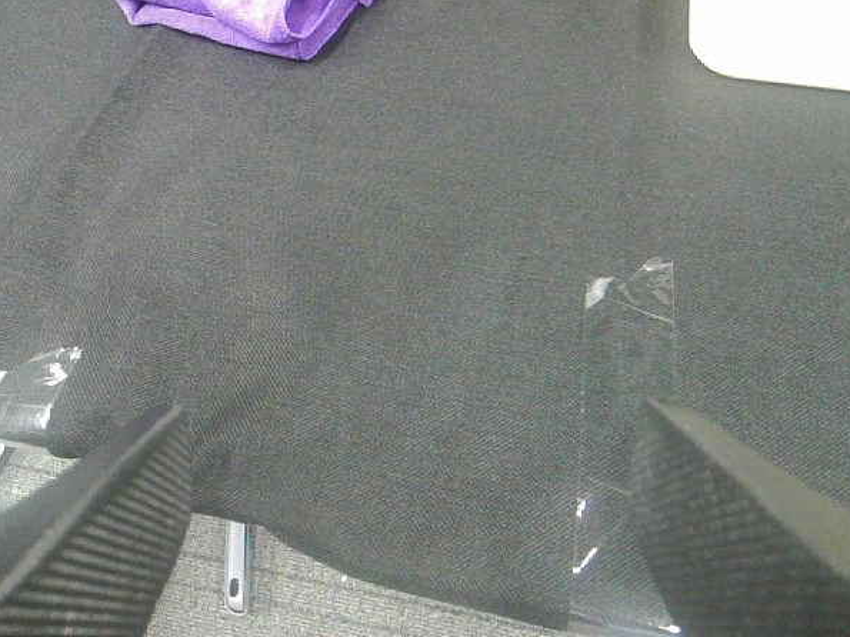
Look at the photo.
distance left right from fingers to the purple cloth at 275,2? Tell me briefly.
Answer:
7.7cm left.
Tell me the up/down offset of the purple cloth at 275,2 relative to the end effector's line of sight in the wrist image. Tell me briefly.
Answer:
Just 6.8cm up.
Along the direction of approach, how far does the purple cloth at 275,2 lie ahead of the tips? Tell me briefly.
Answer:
About 39.6cm, forward only.
